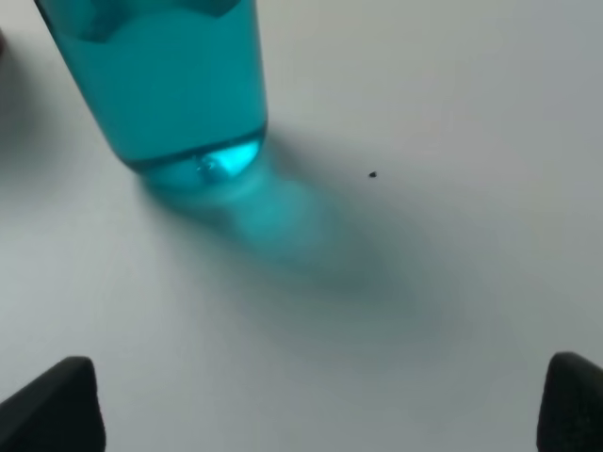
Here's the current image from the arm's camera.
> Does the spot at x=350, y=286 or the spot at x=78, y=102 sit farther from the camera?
the spot at x=78, y=102
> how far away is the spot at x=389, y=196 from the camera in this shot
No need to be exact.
234 mm
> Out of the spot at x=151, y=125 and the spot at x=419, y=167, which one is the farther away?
the spot at x=419, y=167
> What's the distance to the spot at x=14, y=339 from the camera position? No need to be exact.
197 mm
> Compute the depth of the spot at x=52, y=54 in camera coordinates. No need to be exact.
288 mm
